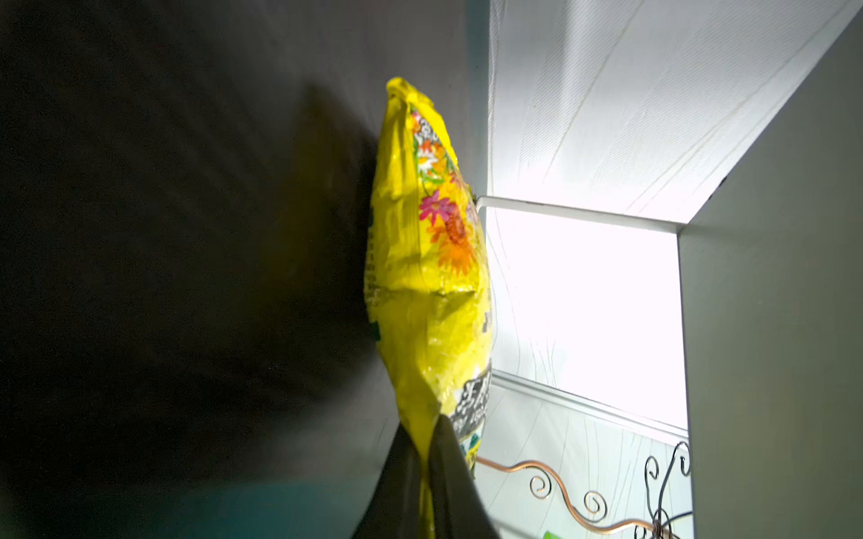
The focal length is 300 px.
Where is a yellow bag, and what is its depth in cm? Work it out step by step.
Location: (427, 262)
Endpoints: (422, 95), (431, 437)
Span in the image = sqrt((431 - 422)^2 + (437 - 95)^2) = 342 px
True span ≈ 8.9 cm
Distance from the camera = focal length * true span / span in the image = 300 * 8.9 / 342 = 7.8 cm
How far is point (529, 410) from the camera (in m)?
0.76
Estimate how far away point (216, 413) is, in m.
0.07
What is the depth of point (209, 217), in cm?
5.5
